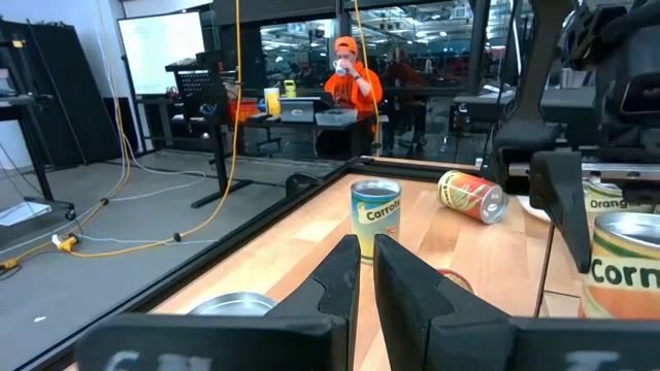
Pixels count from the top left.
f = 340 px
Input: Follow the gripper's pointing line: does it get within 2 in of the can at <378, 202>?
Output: No.
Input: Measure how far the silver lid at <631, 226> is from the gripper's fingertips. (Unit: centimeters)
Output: 18.1 cm.
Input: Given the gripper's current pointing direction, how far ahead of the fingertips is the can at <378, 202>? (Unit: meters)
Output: 0.284 m.
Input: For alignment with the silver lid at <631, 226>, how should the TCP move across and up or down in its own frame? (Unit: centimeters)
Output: 16.1 cm to the right, 3.0 cm down.
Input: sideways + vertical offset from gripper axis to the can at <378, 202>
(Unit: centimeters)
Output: 4.5 cm to the right, 10.1 cm down.
